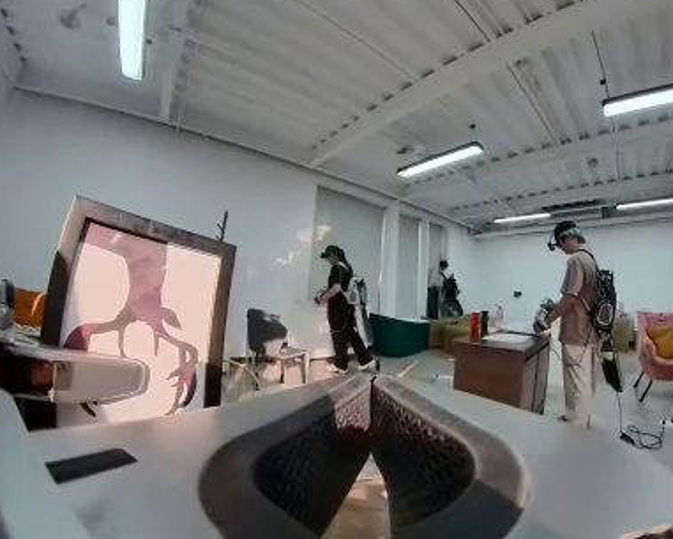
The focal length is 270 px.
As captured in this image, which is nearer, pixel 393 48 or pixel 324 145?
pixel 393 48

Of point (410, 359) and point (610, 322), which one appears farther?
point (410, 359)

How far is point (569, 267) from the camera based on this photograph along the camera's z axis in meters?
1.390

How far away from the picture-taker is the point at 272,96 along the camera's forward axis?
2417 millimetres

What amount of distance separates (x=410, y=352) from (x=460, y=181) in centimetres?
280.6

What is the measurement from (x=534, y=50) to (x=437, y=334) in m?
4.172

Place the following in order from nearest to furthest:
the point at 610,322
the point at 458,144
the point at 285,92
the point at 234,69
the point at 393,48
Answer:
the point at 610,322 → the point at 393,48 → the point at 234,69 → the point at 285,92 → the point at 458,144

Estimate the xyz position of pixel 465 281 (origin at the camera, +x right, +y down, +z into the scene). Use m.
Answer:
(2.548, 0.277, 4.916)

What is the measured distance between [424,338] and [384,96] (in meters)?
3.659

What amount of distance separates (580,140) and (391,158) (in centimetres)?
249.2

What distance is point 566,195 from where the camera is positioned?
11.302 feet

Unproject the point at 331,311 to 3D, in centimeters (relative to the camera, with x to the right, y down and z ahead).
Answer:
(-6.7, 50.6, 318.9)

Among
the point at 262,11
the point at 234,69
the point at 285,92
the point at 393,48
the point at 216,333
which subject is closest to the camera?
the point at 216,333

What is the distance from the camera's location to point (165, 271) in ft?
0.751

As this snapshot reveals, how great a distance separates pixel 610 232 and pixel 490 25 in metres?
4.687

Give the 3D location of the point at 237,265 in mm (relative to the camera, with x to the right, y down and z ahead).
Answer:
(-1223, -34, 3254)

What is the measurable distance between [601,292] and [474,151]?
1836mm

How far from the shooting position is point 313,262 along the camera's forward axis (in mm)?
3898

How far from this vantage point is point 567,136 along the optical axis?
7.136ft

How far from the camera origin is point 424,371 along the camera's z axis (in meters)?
3.227

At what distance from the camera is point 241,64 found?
1961mm

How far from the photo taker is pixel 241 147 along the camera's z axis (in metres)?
3.273

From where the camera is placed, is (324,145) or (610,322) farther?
(324,145)
